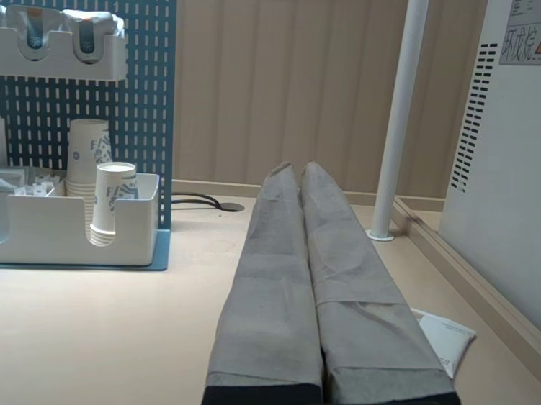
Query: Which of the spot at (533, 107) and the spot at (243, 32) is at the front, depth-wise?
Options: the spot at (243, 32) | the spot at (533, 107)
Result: the spot at (533, 107)
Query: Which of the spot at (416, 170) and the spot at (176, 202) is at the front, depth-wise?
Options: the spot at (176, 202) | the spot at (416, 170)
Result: the spot at (176, 202)
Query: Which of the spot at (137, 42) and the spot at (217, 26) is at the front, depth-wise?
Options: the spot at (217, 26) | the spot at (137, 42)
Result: the spot at (137, 42)
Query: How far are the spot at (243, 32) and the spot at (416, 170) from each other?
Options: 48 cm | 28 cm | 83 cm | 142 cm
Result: 48 cm
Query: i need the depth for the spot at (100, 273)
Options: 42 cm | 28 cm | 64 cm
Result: 64 cm
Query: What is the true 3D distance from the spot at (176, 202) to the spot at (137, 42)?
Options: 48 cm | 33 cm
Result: 33 cm
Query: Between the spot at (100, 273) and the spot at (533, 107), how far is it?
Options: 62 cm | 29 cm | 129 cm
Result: 62 cm
